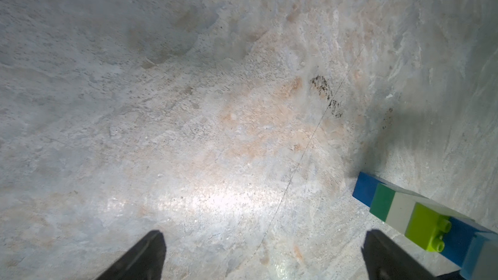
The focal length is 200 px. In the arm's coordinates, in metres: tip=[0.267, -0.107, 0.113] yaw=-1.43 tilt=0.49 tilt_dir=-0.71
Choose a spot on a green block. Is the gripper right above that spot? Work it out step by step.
Green block: at (430, 224)
Spot straight below the gripper: (222, 161)
Gap right in the image: about 0.154 m
Gap up in the image: about -0.043 m
Image right, in the arm's axes = (cos(yaw), sin(yaw)) = (cos(-1.43), sin(-1.43)) = (0.140, -0.990)
Image up, in the arm's axes = (-sin(yaw), cos(yaw)) = (0.990, 0.140)
Move = gap right * image right + gap up * image up = 0.154 * (0.140, -0.990) + (-0.043) * (0.990, 0.140) = (-0.021, -0.158) m
Goal = tip + move = (0.267, -0.107) + (-0.021, -0.158) = (0.246, -0.265) m
Length of the move = sqrt((-0.021)^2 + (-0.158)^2) = 0.159 m
Lined up (within 0.02 m)? 0.159 >= 0.02, so no
